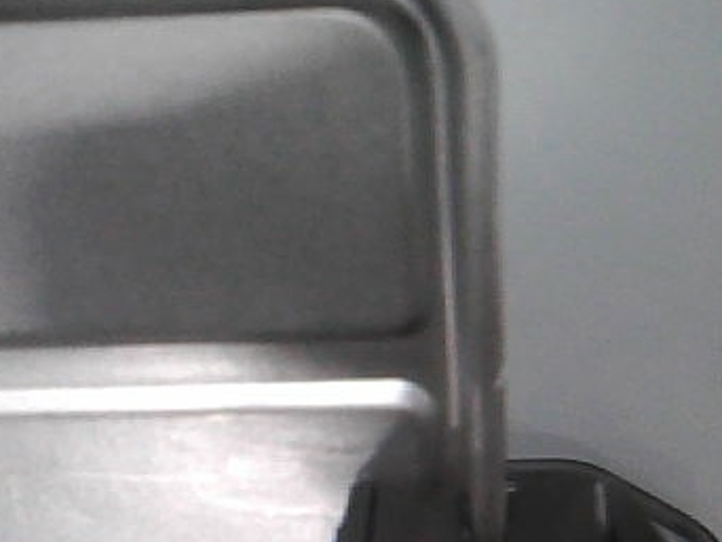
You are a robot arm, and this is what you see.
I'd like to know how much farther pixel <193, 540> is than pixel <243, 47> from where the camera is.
roughly 3.2 cm
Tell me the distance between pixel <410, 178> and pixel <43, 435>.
roughly 6.5 cm
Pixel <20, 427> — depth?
roughly 15.1 cm
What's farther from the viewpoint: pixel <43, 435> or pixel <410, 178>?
pixel <43, 435>
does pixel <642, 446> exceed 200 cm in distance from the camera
no
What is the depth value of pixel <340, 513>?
roughly 13.9 cm
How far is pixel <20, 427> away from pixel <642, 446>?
roughly 89.9 cm
